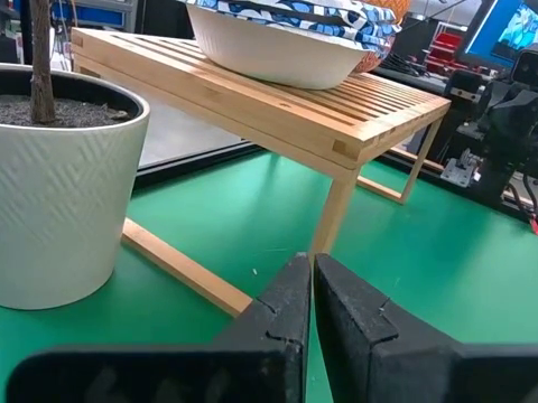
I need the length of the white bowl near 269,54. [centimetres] roughly 11.6 cm
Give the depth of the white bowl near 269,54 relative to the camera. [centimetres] roughly 24.1 cm
